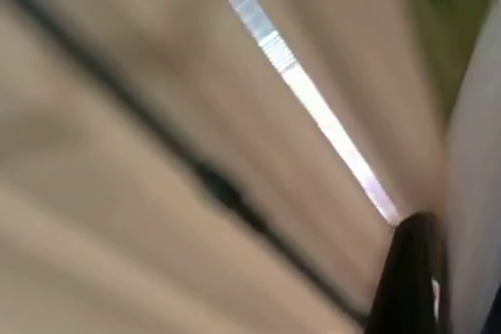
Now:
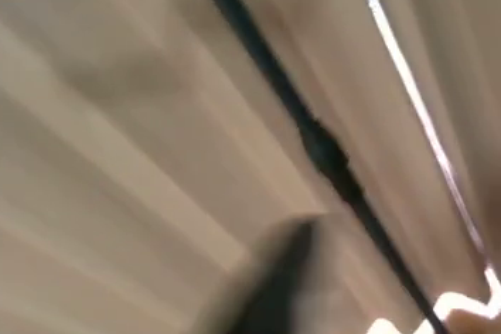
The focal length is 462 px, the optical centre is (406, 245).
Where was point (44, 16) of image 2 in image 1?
out of view
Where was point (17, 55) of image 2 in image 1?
out of view
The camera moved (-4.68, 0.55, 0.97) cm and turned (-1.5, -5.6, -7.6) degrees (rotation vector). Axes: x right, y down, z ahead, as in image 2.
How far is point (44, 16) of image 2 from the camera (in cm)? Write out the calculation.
Match in image 1: out of view, so can't triangulate
Depth ≈ 47.2 cm
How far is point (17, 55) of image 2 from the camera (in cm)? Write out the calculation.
Match in image 1: out of view, so can't triangulate
Depth ≈ 48.8 cm
